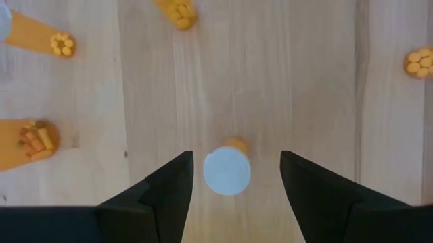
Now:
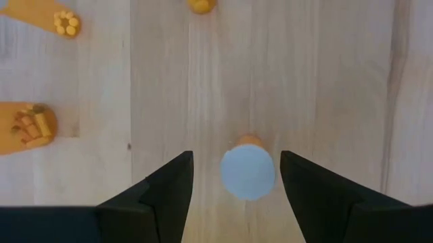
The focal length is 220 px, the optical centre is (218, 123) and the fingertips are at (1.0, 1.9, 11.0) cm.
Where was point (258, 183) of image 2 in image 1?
[236, 180]
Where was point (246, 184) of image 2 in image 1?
[226, 182]
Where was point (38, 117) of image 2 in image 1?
[41, 132]
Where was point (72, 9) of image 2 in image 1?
[66, 31]
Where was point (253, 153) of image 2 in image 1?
[230, 155]
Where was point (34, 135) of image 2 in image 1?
[38, 148]
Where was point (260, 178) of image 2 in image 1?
[237, 176]
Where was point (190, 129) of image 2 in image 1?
[180, 134]
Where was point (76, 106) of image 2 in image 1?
[75, 119]
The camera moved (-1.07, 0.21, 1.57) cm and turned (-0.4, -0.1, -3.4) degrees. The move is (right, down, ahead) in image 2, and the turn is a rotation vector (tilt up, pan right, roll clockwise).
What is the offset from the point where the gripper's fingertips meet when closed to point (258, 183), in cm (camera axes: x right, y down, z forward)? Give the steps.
In image 1: (236, 180)
Lens distortion: small
Without the rotation = (236, 180) rotated by (0.4, 0.1, 3.4) degrees = (233, 179)
Parallax in x = 233 − 258 = -25 px
Pixels from centre = 233 − 218 = 15 px
Depth = (focal length × move right − pixels from centre × move ahead) / parallax = (220 × (-1.07) − 15 × 1.57) / (-25) = (-235.4 − 23.55) / (-25) = -258.95 / (-25) = 10.4 cm
Right of the camera = (x − centre x) × depth / focal length = (258 − 218) × 10.4 / 220 = 1.9 cm
Down from the camera = (y − centre y) × depth / focal length = (183 − 123) × 10.4 / 220 = 2.8 cm
Offset = (right, down, depth) − fingertips = (1.9, 2.8, 10.4) − (1.0, 1.9, 11.0) = (0.9, 0.9, -0.6) cm
Between the fingers? yes
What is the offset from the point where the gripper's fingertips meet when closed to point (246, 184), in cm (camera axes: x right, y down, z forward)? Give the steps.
In image 1: (226, 182)
Lens distortion: small
Without the rotation = (226, 182) rotated by (0.4, 0.1, 3.4) degrees = (223, 181)
Parallax in x = 223 − 246 = -23 px
Pixels from centre = 223 − 218 = 5 px
Depth = (focal length × move right − pixels from centre × move ahead) / parallax = (220 × (-1.07) − 5 × 1.57) / (-23) = (-235.4 − 7.85) / (-23) = -243.25 / (-23) = 10.6 cm
Right of the camera = (x − centre x) × depth / focal length = (246 − 218) × 10.6 / 220 = 1.3 cm
Down from the camera = (y − centre y) × depth / focal length = (184 − 123) × 10.6 / 220 = 2.9 cm
Offset = (right, down, depth) − fingertips = (1.3, 2.9, 10.6) − (1.0, 1.9, 11.0) = (0.3, 1.0, -0.4) cm
Between the fingers? yes
